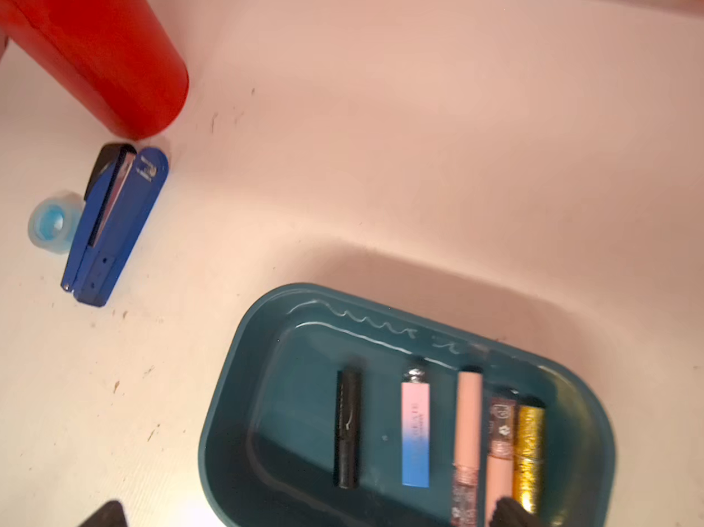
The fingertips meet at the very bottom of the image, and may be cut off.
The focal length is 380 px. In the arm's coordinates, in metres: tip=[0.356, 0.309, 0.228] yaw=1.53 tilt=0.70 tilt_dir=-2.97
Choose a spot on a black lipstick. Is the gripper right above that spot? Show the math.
Black lipstick: at (348, 429)
Spot straight below the gripper: (367, 434)
Offset right in the picture ~ -0.014 m
Offset up in the picture ~ 0.003 m
Picture right, in the arm's axes = (cos(yaw), sin(yaw)) = (cos(1.53), sin(1.53)) = (0.041, 0.999)
Picture up, in the arm's axes = (-sin(yaw), cos(yaw)) = (-0.999, 0.041)
Move = offset right * picture right + offset up * picture up = -0.014 * (0.041, 0.999) + 0.003 * (-0.999, 0.041) = (-0.004, -0.014) m
New position = tip + move = (0.356, 0.309) + (-0.004, -0.014) = (0.352, 0.295) m
Distance to move = sqrt((-0.004)**2 + (-0.014)**2) = 0.015 m
Lined up (within 0.02 m)? 0.015 < 0.02, so yes
